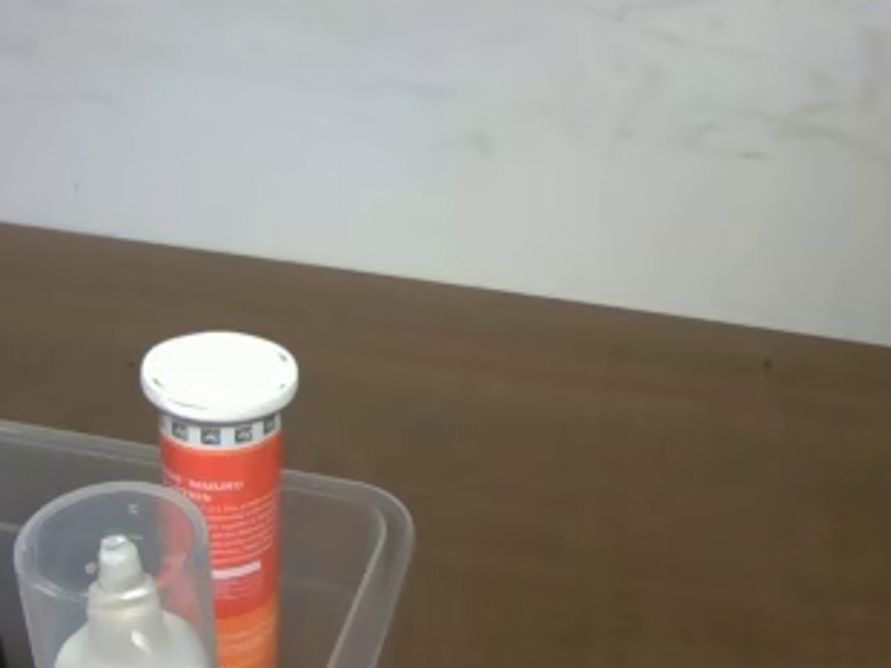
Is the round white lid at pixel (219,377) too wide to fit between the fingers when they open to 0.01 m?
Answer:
Yes.
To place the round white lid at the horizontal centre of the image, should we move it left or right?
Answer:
right
